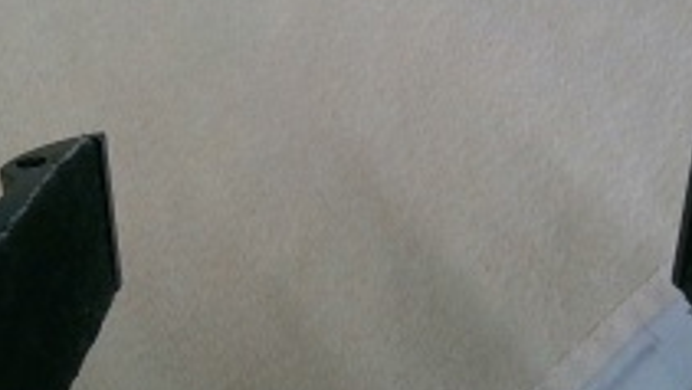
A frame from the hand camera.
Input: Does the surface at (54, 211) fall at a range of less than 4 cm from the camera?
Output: nope
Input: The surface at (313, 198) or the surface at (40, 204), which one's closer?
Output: the surface at (40, 204)
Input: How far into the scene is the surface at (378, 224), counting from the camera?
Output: about 15.9 cm
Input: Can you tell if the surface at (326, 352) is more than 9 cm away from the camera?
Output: yep
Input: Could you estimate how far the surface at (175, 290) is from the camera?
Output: about 14.9 cm
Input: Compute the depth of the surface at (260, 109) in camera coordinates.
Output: about 17.1 cm
